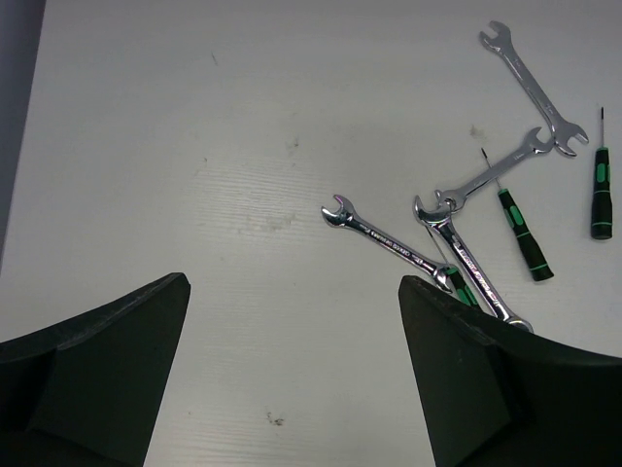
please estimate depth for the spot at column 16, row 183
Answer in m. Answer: Approximately 0.39m
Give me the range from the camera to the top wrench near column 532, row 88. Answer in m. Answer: Approximately 0.41m
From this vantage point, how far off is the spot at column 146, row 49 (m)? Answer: Approximately 0.41m
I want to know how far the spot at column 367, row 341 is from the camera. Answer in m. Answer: Approximately 0.37m
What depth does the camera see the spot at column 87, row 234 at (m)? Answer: Approximately 0.38m
